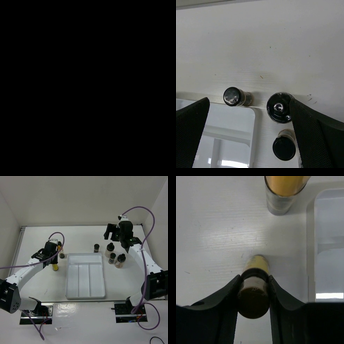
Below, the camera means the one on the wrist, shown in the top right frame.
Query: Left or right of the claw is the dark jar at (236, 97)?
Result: Left for the dark jar at (236, 97).
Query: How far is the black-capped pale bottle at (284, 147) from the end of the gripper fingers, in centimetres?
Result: The gap is 14.9 cm.
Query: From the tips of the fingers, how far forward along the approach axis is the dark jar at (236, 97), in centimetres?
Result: Approximately 8.0 cm.
